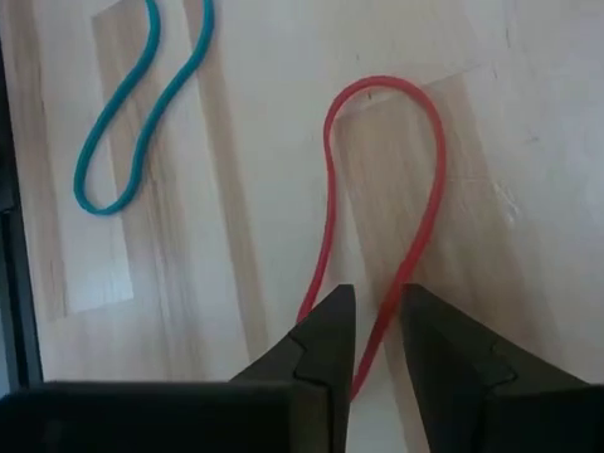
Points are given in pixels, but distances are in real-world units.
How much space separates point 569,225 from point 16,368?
197 mm

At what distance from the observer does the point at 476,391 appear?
5.9cm

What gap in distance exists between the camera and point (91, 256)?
0.15 m

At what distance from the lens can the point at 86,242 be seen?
0.16m

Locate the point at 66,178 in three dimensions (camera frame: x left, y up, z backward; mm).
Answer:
(88, 18, -162)

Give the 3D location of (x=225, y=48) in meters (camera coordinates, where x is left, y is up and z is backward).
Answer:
(0.024, 0.056, -0.131)

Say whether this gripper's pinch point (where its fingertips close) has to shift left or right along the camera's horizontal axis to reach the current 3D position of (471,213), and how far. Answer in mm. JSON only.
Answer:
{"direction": "right", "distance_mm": 21}

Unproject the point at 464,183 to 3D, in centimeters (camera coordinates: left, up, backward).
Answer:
(-4.0, 1.1, -9.7)

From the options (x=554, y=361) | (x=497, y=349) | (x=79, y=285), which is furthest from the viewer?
(x=79, y=285)

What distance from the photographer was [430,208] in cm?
10.0

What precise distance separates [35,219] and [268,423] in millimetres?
167

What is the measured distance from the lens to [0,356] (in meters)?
0.18

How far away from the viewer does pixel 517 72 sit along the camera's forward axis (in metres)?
0.09

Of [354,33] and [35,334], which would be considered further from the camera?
[35,334]

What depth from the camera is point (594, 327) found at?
0.08 m

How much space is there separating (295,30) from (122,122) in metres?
0.07

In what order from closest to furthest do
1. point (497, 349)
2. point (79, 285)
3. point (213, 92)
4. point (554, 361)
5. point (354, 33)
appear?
point (497, 349) → point (554, 361) → point (354, 33) → point (213, 92) → point (79, 285)

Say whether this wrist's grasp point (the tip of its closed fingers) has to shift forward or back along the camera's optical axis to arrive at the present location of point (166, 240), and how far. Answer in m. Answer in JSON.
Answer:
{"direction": "forward", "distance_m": 0.032}

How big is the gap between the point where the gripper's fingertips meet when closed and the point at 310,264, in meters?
0.02

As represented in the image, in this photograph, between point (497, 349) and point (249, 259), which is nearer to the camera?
point (497, 349)

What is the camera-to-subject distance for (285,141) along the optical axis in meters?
0.12

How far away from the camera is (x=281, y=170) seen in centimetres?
12.1

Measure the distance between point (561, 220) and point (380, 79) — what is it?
0.187 feet

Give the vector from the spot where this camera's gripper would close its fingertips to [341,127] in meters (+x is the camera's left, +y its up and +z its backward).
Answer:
(0.010, 0.046, -0.005)

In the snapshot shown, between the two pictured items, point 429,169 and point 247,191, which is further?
point 247,191

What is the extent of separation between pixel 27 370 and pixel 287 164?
135 millimetres

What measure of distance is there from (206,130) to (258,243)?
41 mm
